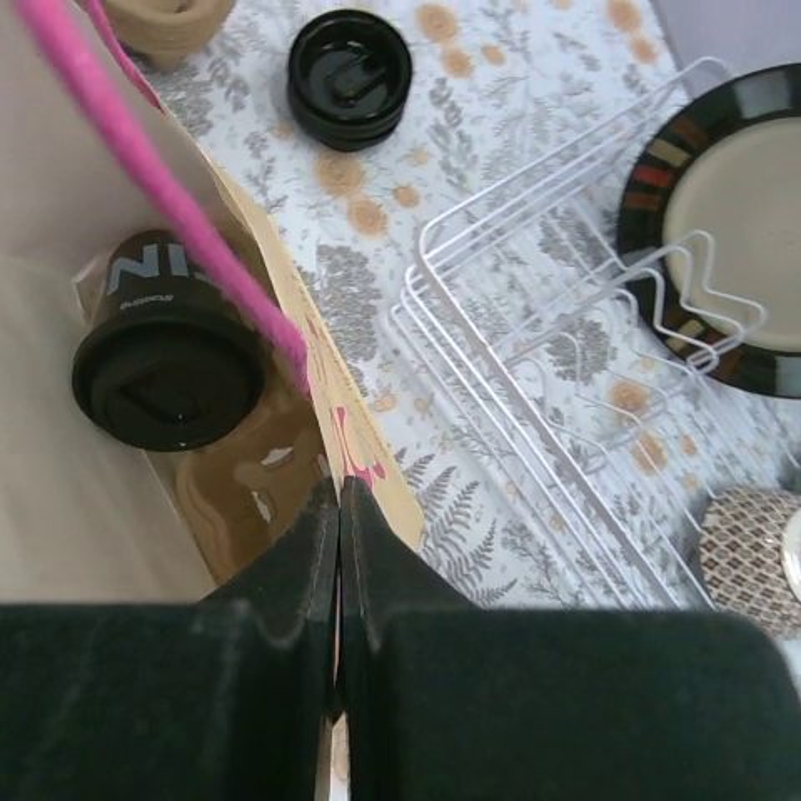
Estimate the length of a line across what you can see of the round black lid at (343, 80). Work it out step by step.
Physical size: about 8.7 cm
Opposite edges: (287, 80), (411, 80)
Size in the image = 411 - 287 = 124 px
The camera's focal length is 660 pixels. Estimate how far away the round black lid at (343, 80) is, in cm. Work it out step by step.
Distance from the camera = focal length * physical size / size in the image = 660 * 8.7 / 124 = 46.3 cm
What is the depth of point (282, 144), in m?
0.49
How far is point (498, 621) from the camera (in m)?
0.03
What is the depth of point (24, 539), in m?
0.26
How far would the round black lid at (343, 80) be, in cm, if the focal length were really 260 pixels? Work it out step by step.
Distance from the camera = focal length * physical size / size in the image = 260 * 8.7 / 124 = 18.2 cm
